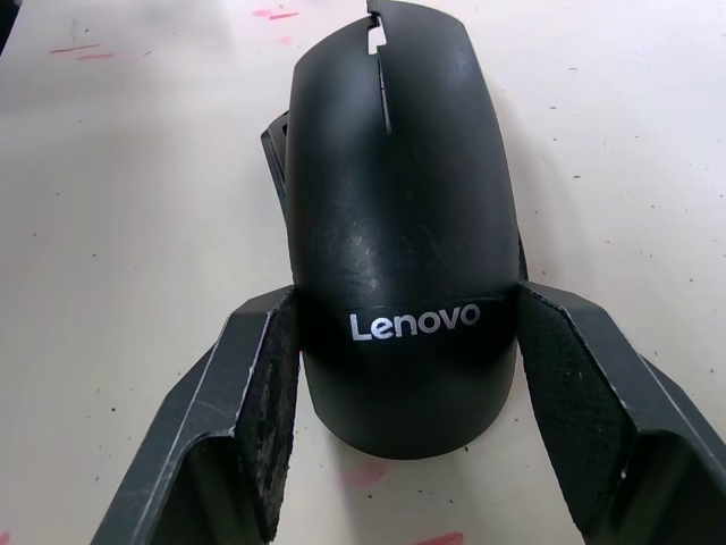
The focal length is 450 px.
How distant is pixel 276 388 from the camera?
2.82 inches

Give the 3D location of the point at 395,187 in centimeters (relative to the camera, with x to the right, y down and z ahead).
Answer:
(0.7, -1.7, 9.0)

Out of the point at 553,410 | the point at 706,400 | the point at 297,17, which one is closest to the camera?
the point at 553,410

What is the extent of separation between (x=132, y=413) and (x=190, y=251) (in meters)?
0.049

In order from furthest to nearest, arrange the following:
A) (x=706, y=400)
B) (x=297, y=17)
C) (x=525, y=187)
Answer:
1. (x=297, y=17)
2. (x=525, y=187)
3. (x=706, y=400)

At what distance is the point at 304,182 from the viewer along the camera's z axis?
0.102 m

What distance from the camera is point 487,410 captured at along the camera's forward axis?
0.094 meters

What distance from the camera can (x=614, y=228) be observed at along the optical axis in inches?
5.11

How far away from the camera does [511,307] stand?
3.65 inches

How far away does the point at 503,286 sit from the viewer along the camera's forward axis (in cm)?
9.1

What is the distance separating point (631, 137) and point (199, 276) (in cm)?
15.1

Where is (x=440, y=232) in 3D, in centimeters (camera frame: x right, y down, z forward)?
(1.6, -0.8, 8.8)

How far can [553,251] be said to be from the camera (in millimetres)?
127

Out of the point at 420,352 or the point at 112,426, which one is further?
the point at 112,426

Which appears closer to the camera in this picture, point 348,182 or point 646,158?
point 348,182

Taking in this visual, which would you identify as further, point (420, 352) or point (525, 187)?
point (525, 187)

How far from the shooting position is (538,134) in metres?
0.153

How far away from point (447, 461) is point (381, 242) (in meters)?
0.052

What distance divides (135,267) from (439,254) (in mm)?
94

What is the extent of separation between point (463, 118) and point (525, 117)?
0.072 metres

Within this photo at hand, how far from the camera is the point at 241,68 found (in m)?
0.186

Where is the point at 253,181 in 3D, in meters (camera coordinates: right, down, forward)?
(-0.036, -0.030, 0.147)

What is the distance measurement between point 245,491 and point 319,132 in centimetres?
7.5
